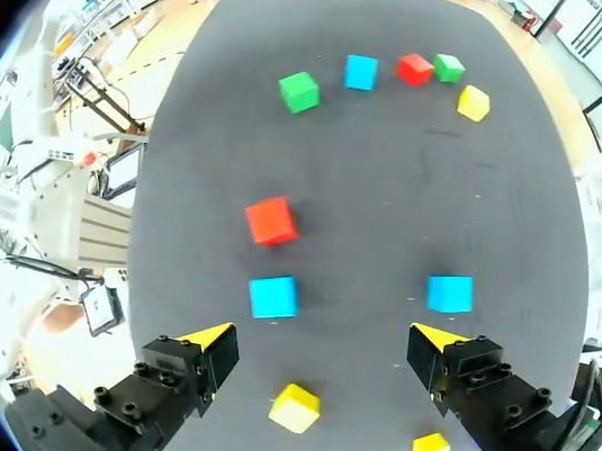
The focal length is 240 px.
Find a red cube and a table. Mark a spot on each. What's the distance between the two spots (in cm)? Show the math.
Red cube: pixel (270, 221), depth ≈ 17.8 cm
Table: pixel (358, 173), depth ≈ 21.6 cm
Gap across the image ≈ 8.6 cm
Depth gap = 21.6 - 17.8 = 3.8 cm
Total distance = sqrt(gap across the image^2 + depth gap^2) = sqrt(8.6^2 + 3.8^2) = 9.4 cm
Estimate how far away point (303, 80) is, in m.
0.198
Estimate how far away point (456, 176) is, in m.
0.218
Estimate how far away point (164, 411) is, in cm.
4.2
